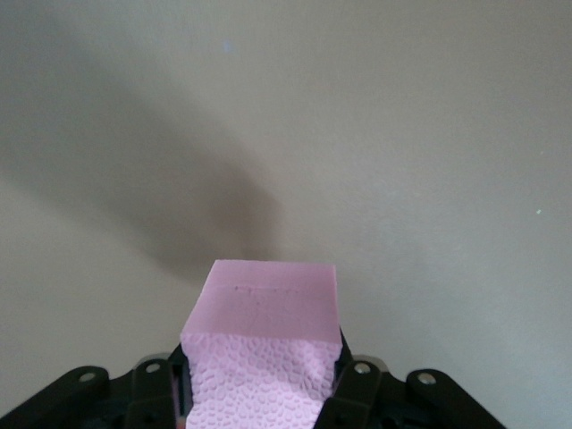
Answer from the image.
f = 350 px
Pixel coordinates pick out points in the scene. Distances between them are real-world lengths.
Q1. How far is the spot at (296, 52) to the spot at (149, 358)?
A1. 17.7 centimetres.

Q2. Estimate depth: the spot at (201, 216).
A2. 22.8 centimetres.

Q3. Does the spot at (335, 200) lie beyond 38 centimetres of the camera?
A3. No.

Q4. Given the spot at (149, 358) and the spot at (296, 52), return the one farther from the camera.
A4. The spot at (296, 52).

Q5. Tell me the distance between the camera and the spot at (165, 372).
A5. 10.0 centimetres.

